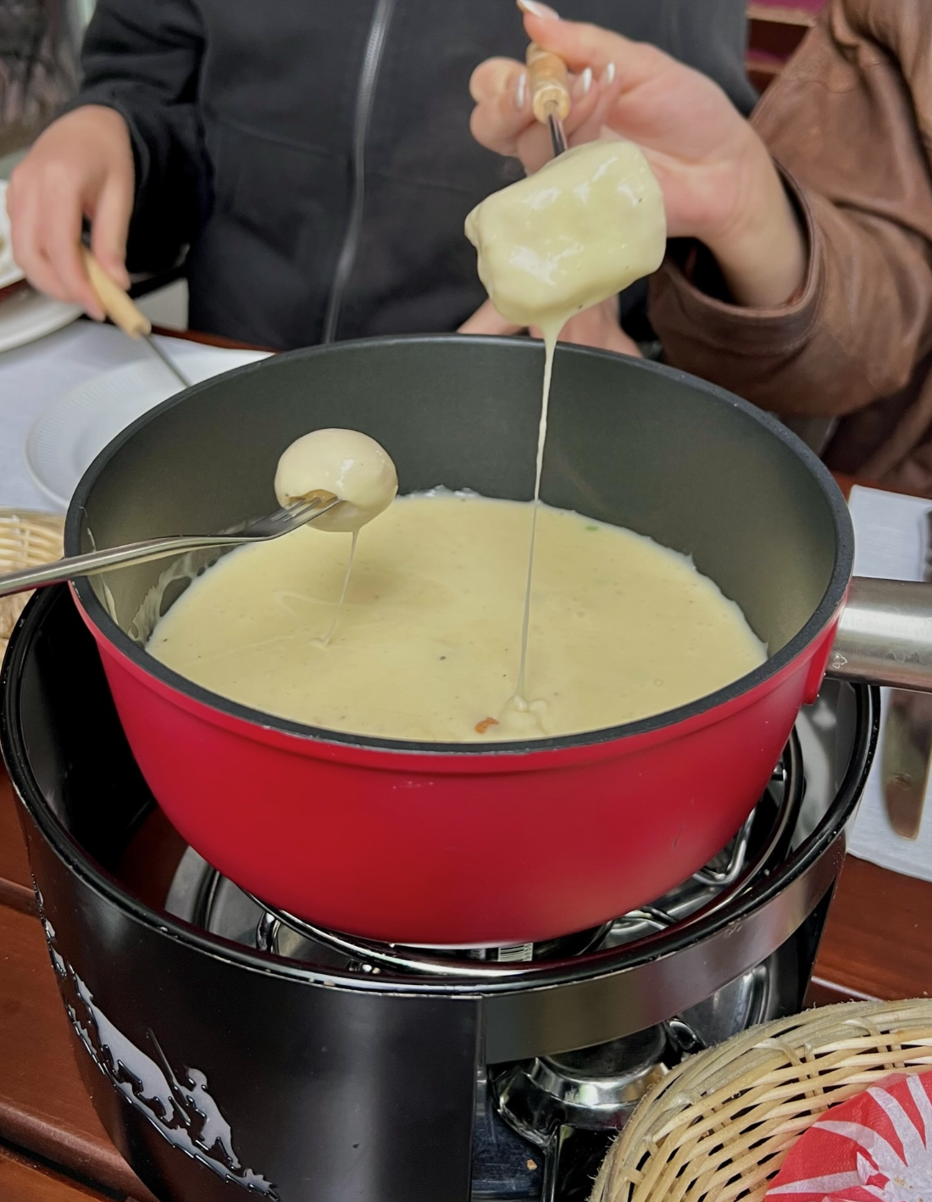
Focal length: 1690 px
**How far off is the fondue pot rim at [468, 749] from whoever took this picture in cm? Digits only.**
45.6

**Estimate the actual length of the fondue pot rim at [468, 749]. Give it in cm. Digits only.**
22.0

